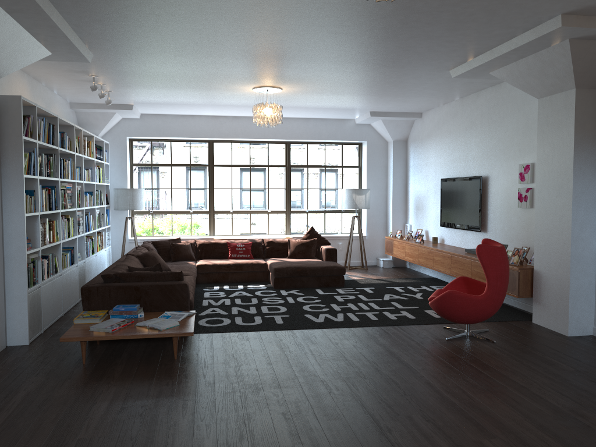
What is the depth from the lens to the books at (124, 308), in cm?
508.8
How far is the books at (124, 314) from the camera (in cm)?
509.0
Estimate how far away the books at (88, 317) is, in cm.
497.6
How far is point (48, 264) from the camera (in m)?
5.970
